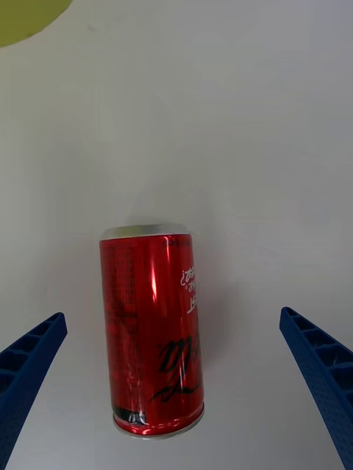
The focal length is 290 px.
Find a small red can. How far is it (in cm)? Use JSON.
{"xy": [150, 330], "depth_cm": 14.2}
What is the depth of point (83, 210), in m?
0.193
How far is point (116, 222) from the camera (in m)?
0.192
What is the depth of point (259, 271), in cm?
18.8
